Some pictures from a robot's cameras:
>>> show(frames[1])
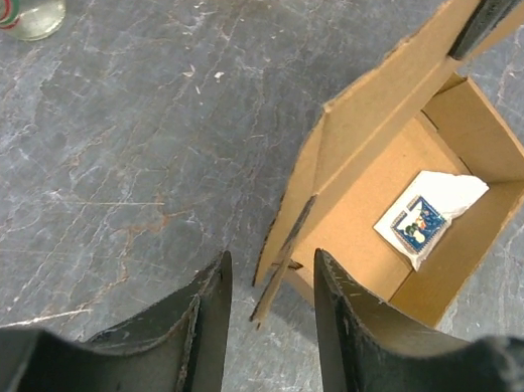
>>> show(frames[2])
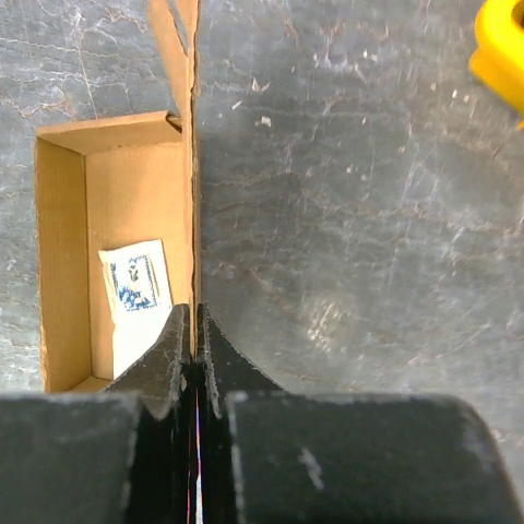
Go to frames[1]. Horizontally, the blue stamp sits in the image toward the right.
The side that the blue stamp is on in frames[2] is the left.
